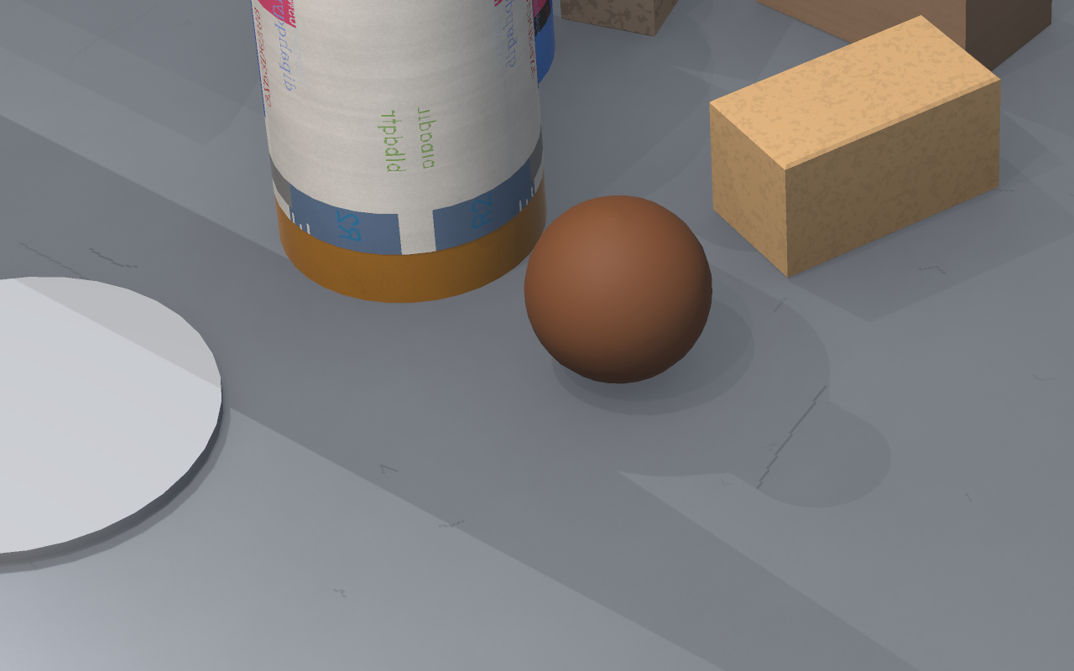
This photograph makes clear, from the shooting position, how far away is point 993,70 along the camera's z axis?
1.06 m

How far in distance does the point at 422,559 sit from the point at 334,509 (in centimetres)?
2.7

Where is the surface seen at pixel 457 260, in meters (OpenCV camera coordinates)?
(-0.019, -0.018, 0.996)

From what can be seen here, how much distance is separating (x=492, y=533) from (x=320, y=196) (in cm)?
10.3

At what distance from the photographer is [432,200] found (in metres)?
0.98

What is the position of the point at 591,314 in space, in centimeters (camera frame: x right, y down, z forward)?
(1.3, -0.5, 94.5)

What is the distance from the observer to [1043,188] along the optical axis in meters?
1.02

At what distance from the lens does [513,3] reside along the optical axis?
96.6 centimetres

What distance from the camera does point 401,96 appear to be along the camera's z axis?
3.155 ft

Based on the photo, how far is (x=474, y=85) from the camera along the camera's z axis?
0.97m

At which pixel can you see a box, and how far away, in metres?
(855, 144), 0.986 metres

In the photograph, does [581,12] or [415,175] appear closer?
[415,175]

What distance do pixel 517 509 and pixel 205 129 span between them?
0.562 feet

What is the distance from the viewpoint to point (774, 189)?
38.87 inches

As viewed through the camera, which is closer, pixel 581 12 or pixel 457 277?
pixel 457 277

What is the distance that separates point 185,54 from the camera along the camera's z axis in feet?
3.56

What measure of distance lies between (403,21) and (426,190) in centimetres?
4.9
